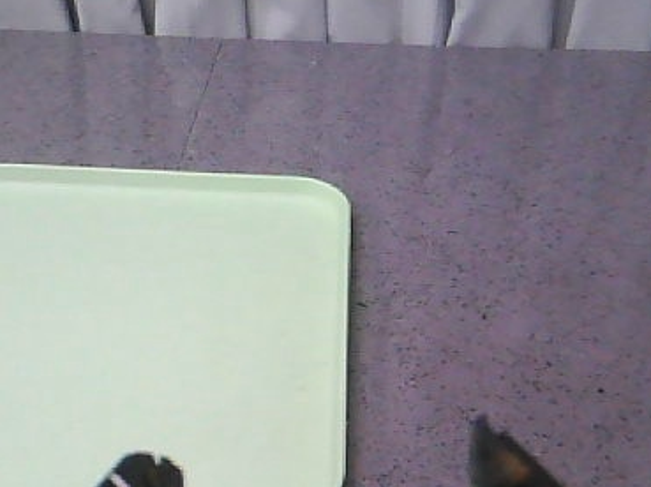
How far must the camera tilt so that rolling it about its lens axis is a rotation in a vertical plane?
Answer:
35°.
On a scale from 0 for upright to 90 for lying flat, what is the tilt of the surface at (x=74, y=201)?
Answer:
89°.
